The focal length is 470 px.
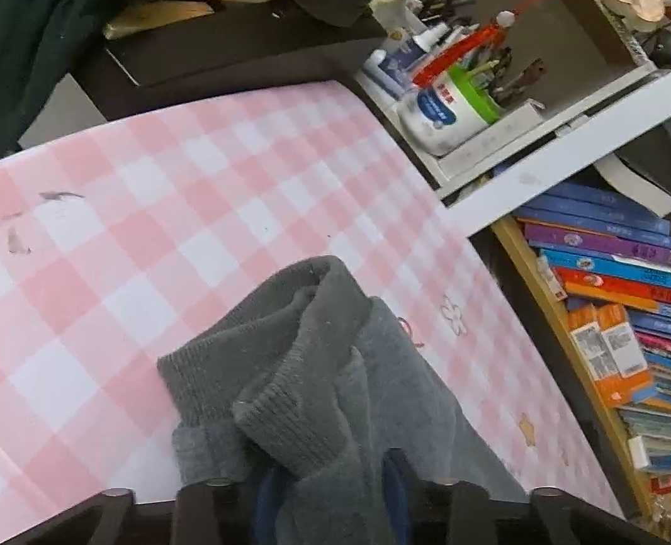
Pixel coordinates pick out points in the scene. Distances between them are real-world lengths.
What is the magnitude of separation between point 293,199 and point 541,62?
51.2cm

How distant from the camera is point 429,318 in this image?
1.209ft

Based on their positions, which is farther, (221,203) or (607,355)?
(607,355)

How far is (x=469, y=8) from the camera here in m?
0.614

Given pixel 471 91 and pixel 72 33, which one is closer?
pixel 72 33

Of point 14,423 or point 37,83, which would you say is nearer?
point 14,423

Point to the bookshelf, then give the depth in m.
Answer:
(646, 316), 0.561 m

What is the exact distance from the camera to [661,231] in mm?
514

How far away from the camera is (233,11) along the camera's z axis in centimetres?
32.3

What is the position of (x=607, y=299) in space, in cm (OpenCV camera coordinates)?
(36.8, 2.5, 56.5)

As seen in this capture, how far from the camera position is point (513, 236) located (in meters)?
0.546

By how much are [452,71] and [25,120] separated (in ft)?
1.508

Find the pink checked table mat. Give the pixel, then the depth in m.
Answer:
(86, 266), 0.177 m

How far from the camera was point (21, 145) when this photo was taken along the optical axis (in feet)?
0.877

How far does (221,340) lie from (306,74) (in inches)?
12.57

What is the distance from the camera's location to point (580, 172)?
1.764ft

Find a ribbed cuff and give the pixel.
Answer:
(287,423)

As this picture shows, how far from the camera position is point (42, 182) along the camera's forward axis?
0.178 meters

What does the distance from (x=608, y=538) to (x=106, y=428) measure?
160mm

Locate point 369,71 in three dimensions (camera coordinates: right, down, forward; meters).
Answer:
(0.043, -0.261, 0.568)
